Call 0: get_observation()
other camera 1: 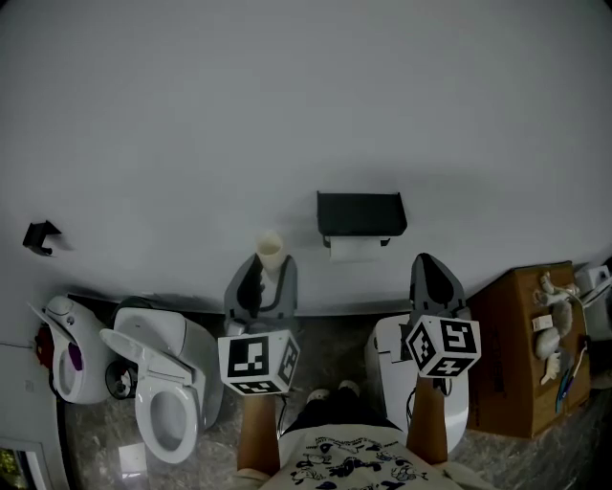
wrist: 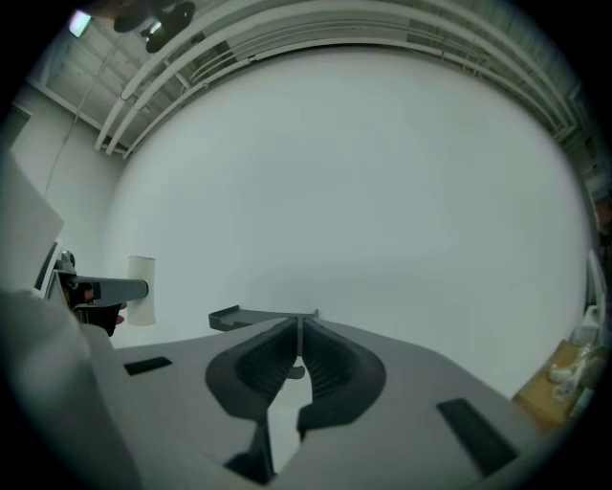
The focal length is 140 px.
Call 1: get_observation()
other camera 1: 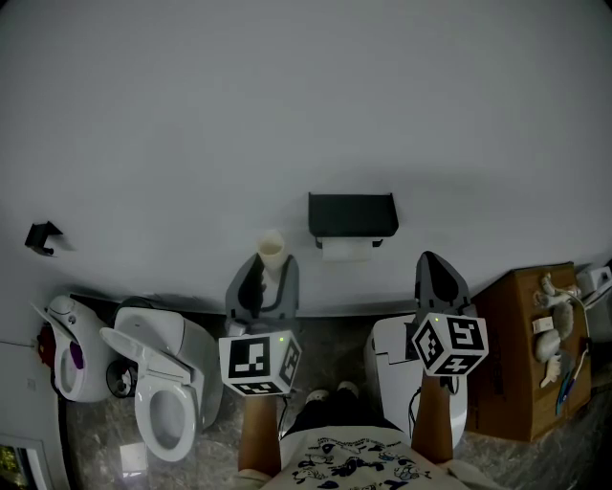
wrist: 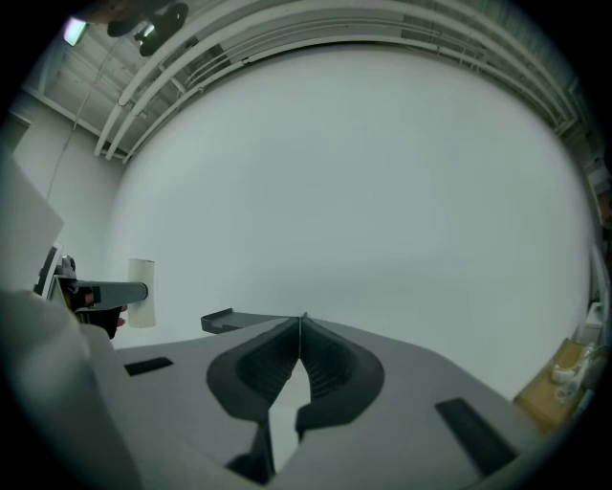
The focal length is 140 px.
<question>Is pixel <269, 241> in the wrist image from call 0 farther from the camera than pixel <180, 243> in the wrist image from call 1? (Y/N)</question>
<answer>N.</answer>
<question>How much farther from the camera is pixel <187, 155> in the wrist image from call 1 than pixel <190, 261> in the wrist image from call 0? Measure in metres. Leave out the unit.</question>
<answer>0.119</answer>
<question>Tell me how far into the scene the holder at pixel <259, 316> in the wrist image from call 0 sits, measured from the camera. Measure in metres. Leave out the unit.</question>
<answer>0.240</answer>
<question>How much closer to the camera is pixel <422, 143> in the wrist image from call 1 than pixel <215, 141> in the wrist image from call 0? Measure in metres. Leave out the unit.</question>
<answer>0.160</answer>
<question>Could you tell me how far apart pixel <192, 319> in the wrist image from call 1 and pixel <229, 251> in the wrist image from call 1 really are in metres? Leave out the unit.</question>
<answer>0.233</answer>
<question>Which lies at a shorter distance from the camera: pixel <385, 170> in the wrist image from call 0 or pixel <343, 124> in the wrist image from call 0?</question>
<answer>pixel <385, 170> in the wrist image from call 0</answer>
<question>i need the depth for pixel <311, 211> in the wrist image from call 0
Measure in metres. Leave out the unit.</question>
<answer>0.280</answer>
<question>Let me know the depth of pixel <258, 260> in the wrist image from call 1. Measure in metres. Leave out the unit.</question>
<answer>0.287</answer>
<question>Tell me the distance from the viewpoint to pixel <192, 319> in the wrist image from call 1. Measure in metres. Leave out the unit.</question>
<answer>0.310</answer>
